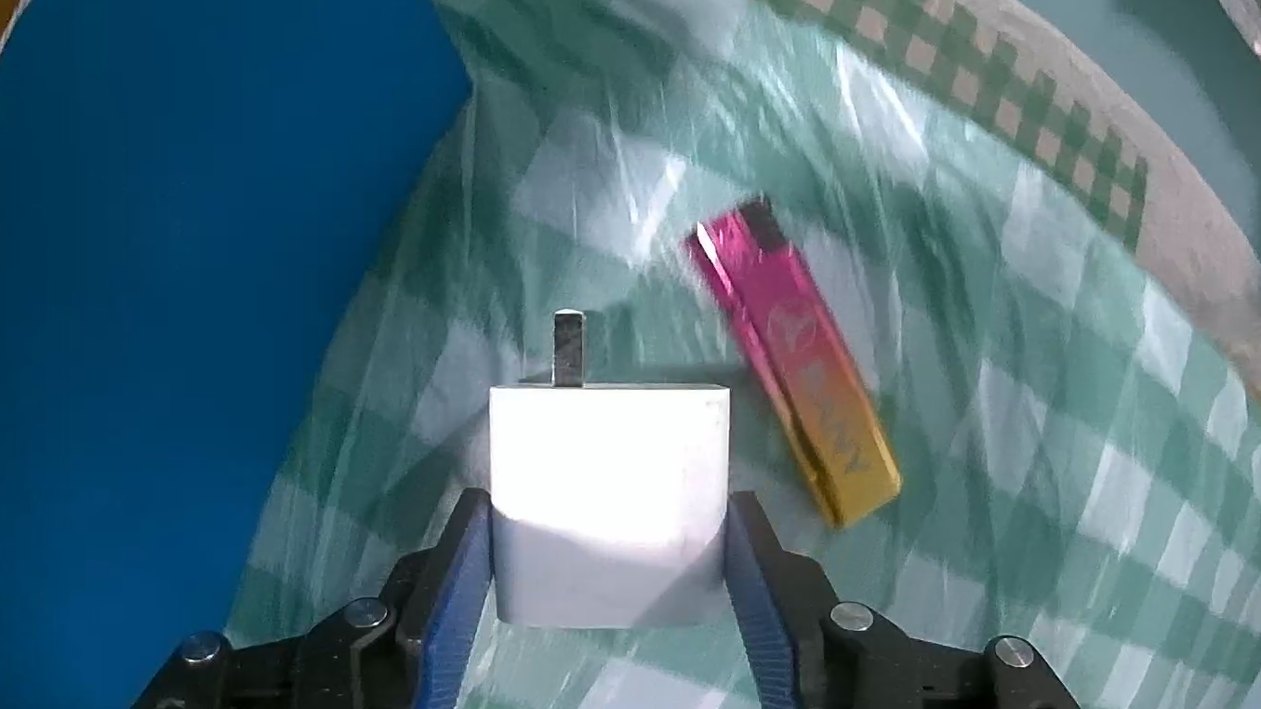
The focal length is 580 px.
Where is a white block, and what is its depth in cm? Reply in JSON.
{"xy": [607, 480], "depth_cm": 10.9}
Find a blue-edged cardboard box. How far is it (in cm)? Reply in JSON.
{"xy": [173, 68], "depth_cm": 4.6}
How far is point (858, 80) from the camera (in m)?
0.13
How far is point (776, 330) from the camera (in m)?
0.12
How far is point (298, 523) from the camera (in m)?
0.13
